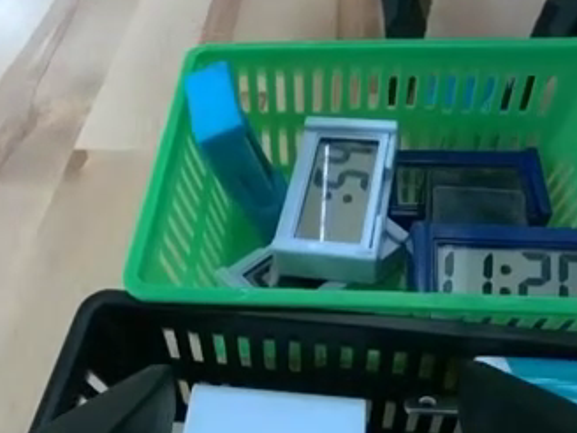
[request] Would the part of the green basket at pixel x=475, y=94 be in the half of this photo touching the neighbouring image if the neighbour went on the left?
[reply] no
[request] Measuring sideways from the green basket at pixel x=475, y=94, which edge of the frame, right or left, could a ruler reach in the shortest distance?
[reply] right
